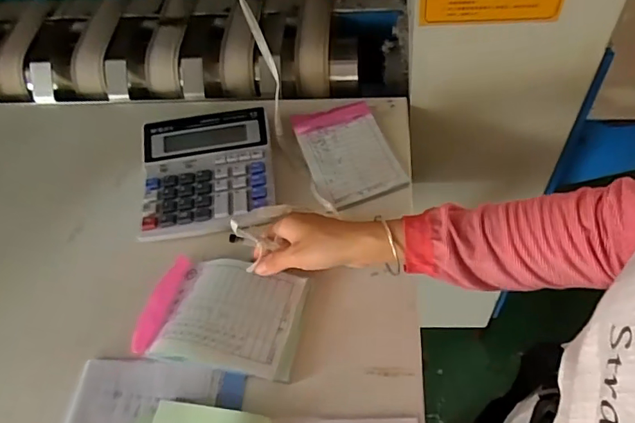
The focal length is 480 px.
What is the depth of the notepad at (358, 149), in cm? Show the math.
Edge pixels: (334, 108), (368, 201)
True size: about 12.6 cm
Size in the image = sqrt((368 - 334)^2 + (201 - 108)^2) = 99 px
Distance from the camera = focal length * true size / size in the image = 480 * 12.6 / 99 = 61.1 cm
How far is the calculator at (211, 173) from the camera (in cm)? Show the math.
Edge pixels: (139, 229), (283, 207)
True size: about 17.4 cm
Size in the image = sqrt((283 - 139)^2 + (229 - 207)^2) = 146 px
Distance from the camera = focal length * true size / size in the image = 480 * 17.4 / 146 = 57.2 cm
